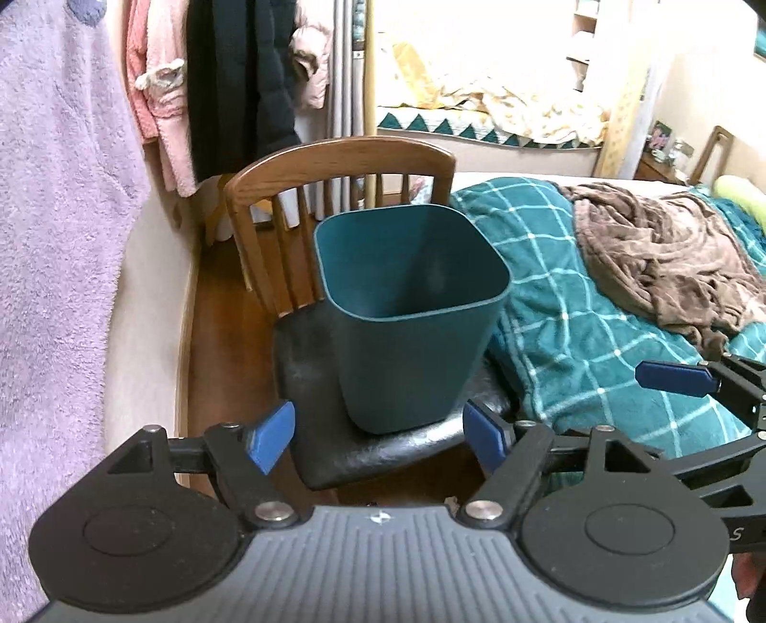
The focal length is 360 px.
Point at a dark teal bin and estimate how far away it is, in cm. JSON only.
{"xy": [416, 286], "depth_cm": 58.8}
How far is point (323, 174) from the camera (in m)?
0.595
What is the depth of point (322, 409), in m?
0.582
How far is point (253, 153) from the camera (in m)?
0.881
